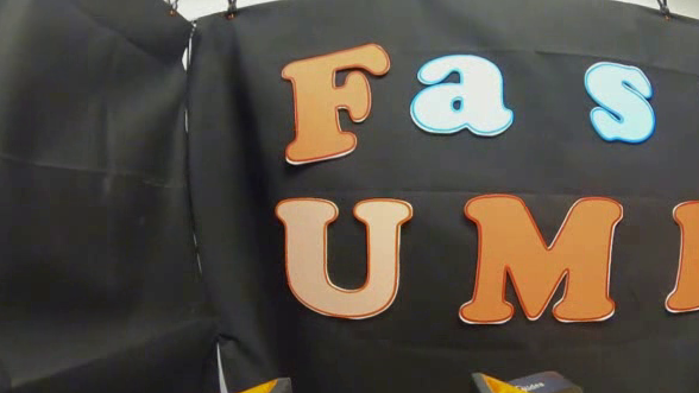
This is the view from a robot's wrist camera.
Tell me the distance from the camera to point x=235, y=5. In mm, please. No need to be exact. Just the number.
1068
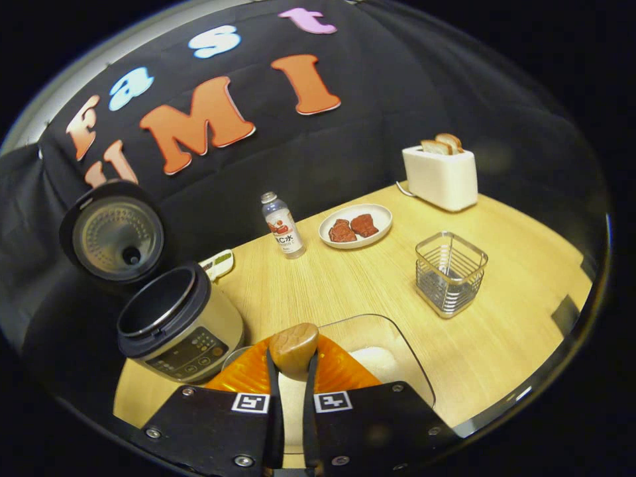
Tell me the distance from the camera to point x=222, y=286. In mm, please. No need to be exact. Just the number.
523
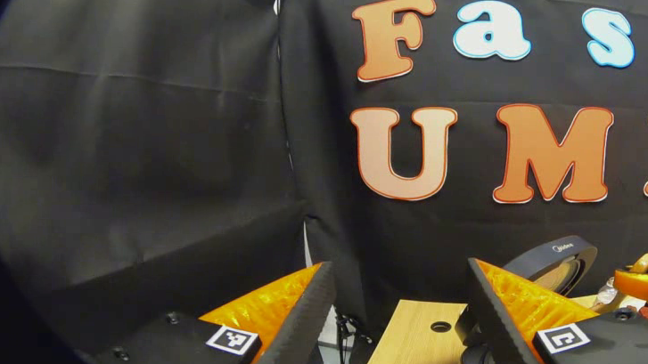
Tell me the distance from the camera to point x=198, y=258. In mm, please. No need to be exact. Just the number.
616
